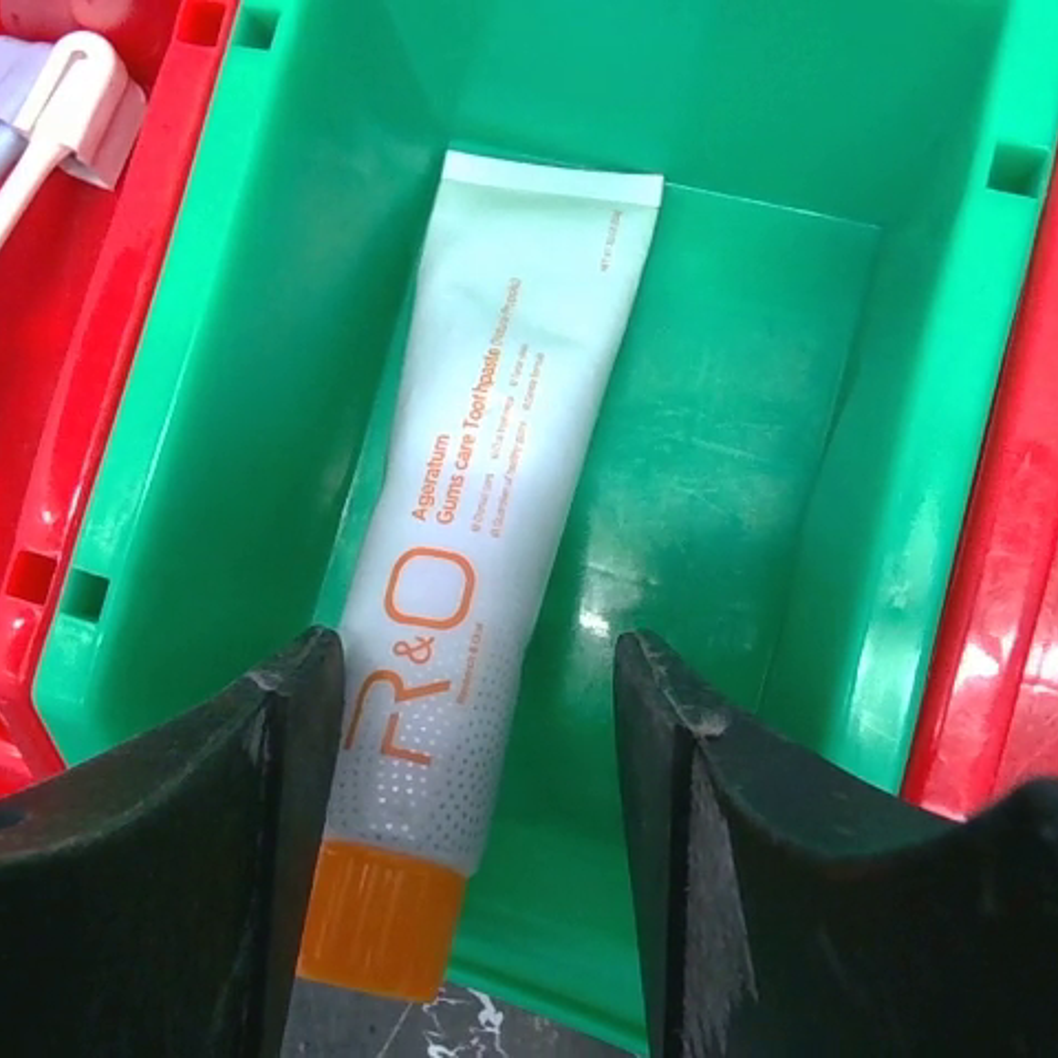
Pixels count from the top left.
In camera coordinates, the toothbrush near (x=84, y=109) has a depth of 8.1 inches.
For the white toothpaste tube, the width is 1.3 inches.
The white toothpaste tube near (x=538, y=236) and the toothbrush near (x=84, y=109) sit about 4.1 inches from each other.
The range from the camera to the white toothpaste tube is 7.8 inches.
